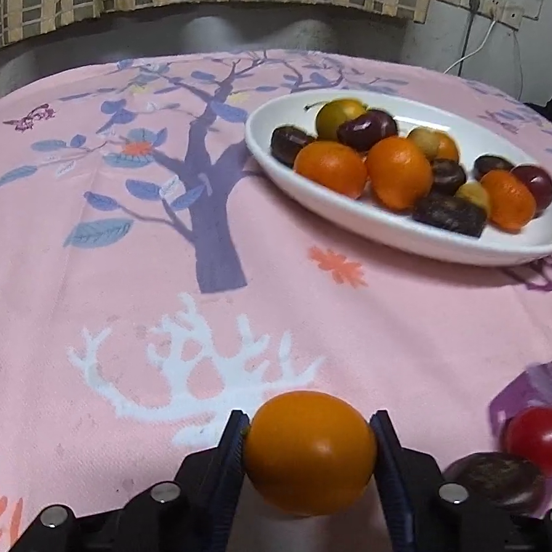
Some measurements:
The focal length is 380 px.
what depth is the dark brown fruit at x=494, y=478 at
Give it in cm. The camera is 10.5 cm from the dark brown fruit at x=494, y=478.
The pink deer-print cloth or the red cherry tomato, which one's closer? Should be the red cherry tomato.
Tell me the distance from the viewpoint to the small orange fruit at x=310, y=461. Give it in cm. It's roughly 9.4 cm from the lens.
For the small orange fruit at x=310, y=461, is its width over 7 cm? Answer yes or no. No
